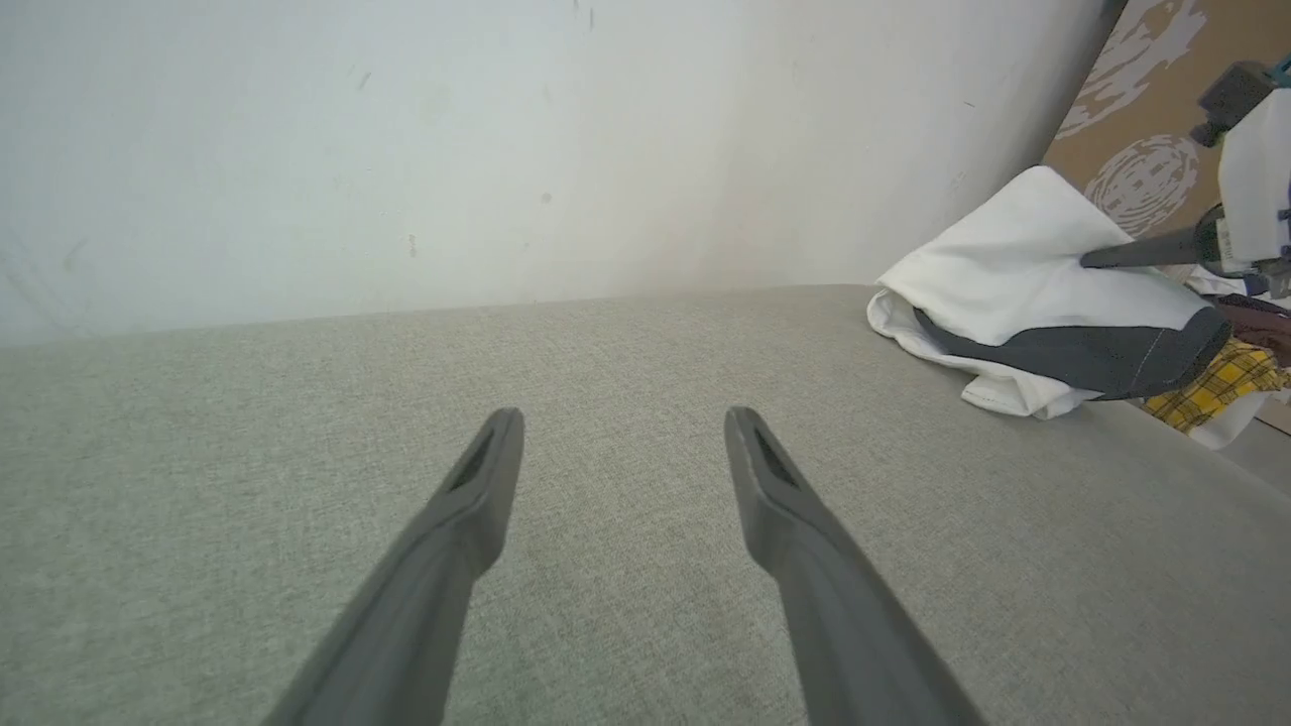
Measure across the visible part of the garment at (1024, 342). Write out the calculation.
Physical size ≈ 14.0 cm
Edges: (972, 403), (1121, 231)
Apparent size = √((1121 - 972)² + (403 - 231)²) = 228 px
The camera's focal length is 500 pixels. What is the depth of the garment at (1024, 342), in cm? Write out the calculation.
Distance from the camera = focal length · physical size / apparent size = 500 · 14.0 / 228 = 30.7 cm
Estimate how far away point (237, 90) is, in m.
0.32
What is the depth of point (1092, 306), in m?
0.31
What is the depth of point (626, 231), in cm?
54.7
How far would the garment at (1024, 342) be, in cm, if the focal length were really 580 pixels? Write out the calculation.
Distance from the camera = focal length · physical size / apparent size = 580 · 14.0 / 228 = 35.6 cm
